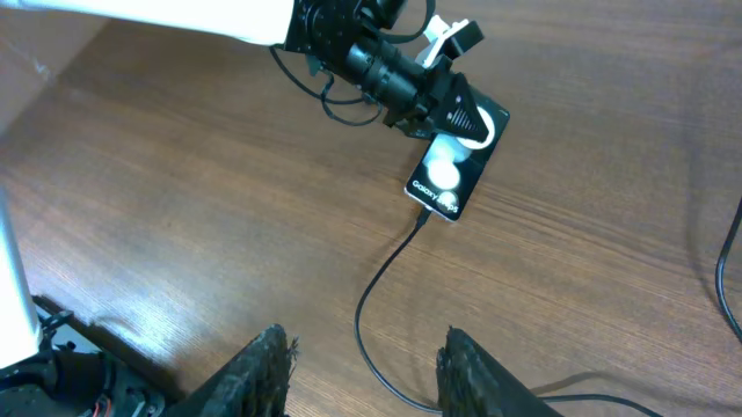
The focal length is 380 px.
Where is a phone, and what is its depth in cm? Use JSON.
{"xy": [449, 169], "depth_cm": 43.8}
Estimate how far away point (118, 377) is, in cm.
40.6
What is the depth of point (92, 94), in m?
0.711
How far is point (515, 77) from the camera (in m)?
0.506
